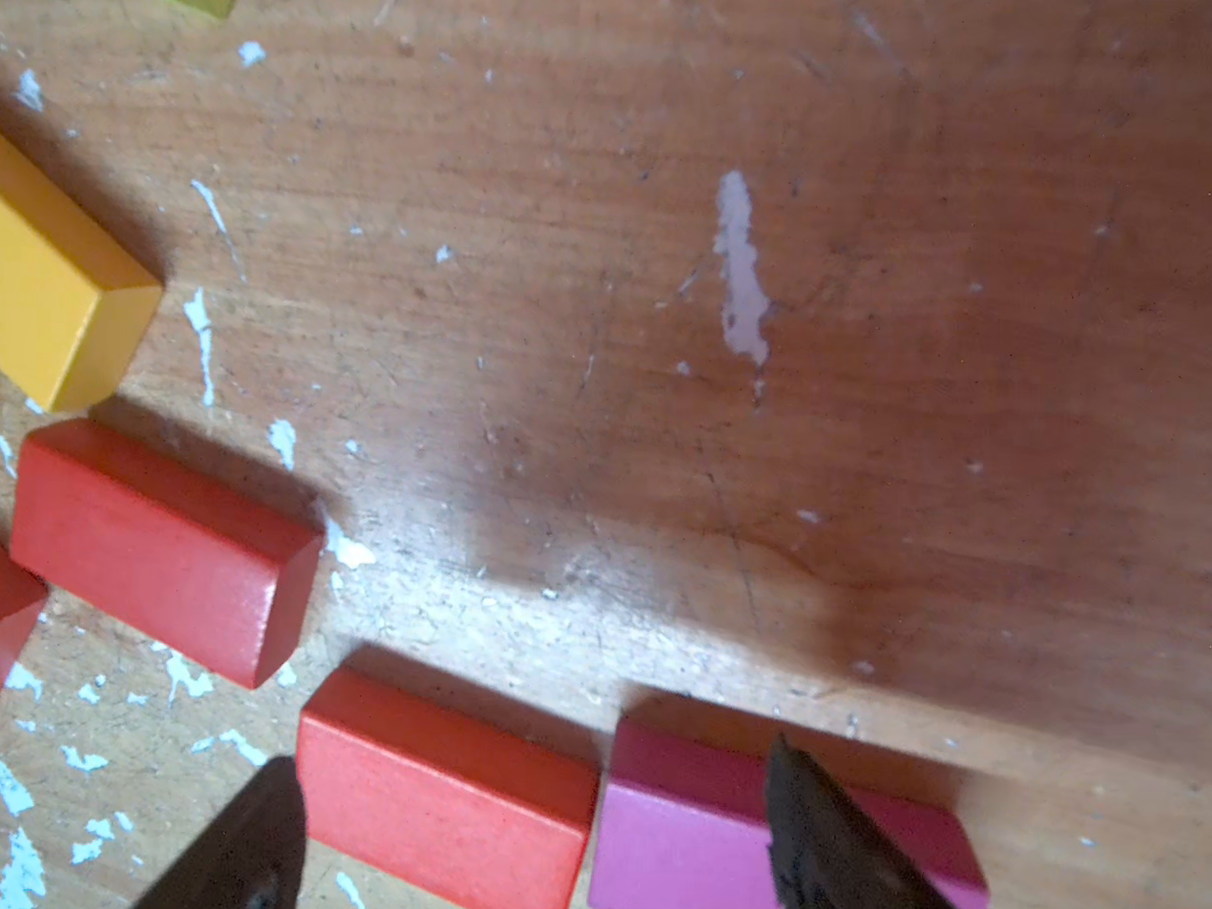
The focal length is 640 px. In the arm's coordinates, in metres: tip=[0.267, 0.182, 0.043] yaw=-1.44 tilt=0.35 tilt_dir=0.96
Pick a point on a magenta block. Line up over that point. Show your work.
Magenta block: pixel (690, 855)
Where the gripper would land: (583, 665)
Error right in the picture ≈ 0.022 m
Error up in the picture ≈ -0.021 m
Picture right, in the arm's axes = (cos(yaw), sin(yaw)) = (cos(-1.44), sin(-1.44)) = (0.130, -0.991)
Picture up, in the arm's axes = (-sin(yaw), cos(yaw)) = (0.991, 0.130)
Move = error right · picture right + error up · picture up = 0.022 · (0.130, -0.991) + (-0.021) · (0.991, 0.130) = (-0.018, -0.025) m
Goal = tip + move = (0.267, 0.182) + (-0.018, -0.025) = (0.249, 0.157) m
Length of the move = √((-0.018)² + (-0.025)²) = 0.031 m
Lined up to begin with (within 0.02 m)? 0.031 ≥ 0.02, so no
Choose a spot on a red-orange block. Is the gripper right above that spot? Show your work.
Red-orange block: pixel (442, 807)
Where the gripper would land: (583, 665)
Error right in the picture ≈ -0.023 m
Error up in the picture ≈ -0.023 m
Picture right, in the arm's axes = (cos(yaw), sin(yaw)) = (cos(-1.44), sin(-1.44)) = (0.130, -0.991)
Picture up, in the arm's axes = (-sin(yaw), cos(yaw)) = (0.991, 0.130)
Move = error right · picture right + error up · picture up = -0.023 · (0.130, -0.991) + (-0.023) · (0.991, 0.130) = (-0.026, 0.020) m
Goal = tip + move = (0.267, 0.182) + (-0.026, 0.020) = (0.241, 0.202) m
Length of the move = √((-0.026)² + 0.020²) = 0.033 m
Lined up (within 0.02 m)? 0.033 ≥ 0.02, so no
